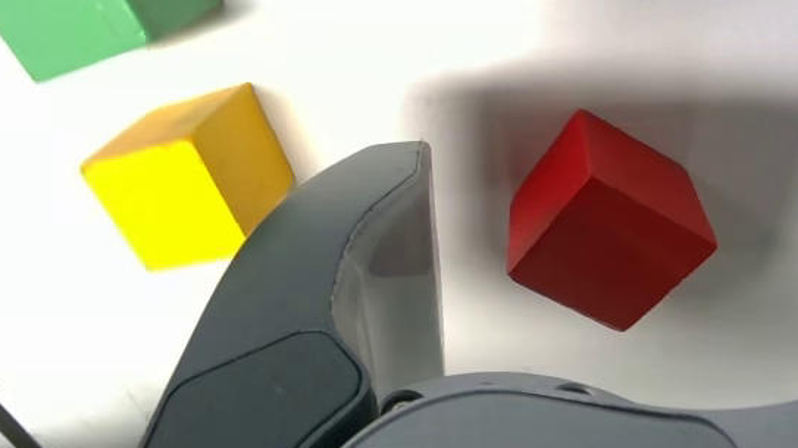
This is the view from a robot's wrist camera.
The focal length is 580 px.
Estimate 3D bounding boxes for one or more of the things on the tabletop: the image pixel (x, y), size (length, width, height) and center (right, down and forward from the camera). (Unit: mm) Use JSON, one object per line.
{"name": "red cube", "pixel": [606, 225], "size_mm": [41, 41, 41], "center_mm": [59, -3, 166]}

